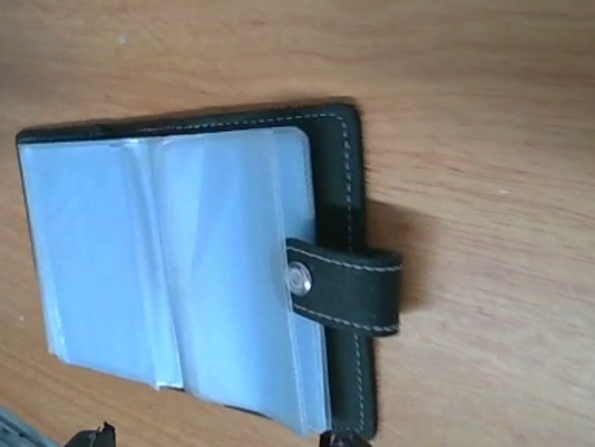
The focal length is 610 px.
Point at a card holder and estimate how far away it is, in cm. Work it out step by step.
Position in the image: (175, 226)
Edge pixels: (201, 116), (223, 402)
Size in the image = sqrt((223 - 201)^2 + (402 - 116)^2) = 287 px
Physical size ≈ 9.9 cm
Depth = focal length * physical size / size in the image = 610 * 9.9 / 287 = 21.0 cm
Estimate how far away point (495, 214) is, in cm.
15.1
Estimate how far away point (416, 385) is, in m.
0.18
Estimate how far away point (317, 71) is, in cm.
17.0
